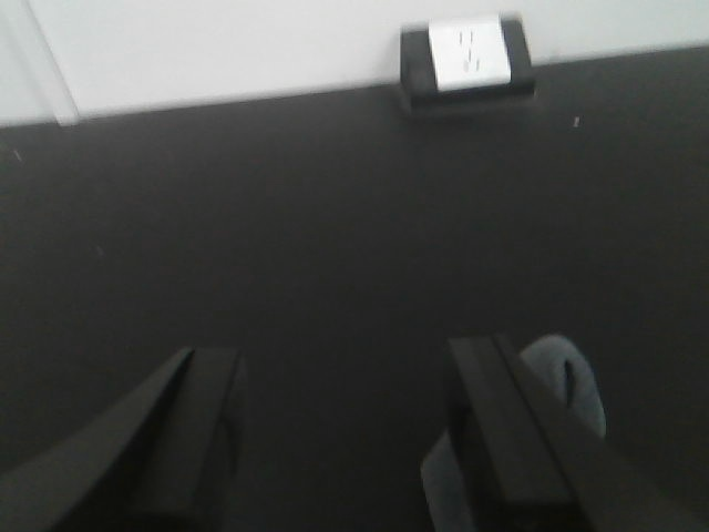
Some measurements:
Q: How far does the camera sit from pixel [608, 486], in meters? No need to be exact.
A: 0.07m
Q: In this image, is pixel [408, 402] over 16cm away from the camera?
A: yes
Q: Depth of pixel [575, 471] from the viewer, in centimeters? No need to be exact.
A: 7cm
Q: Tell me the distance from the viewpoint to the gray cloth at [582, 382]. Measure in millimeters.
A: 257mm
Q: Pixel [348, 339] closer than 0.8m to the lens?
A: yes
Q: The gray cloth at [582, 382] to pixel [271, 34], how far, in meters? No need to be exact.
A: 0.55m
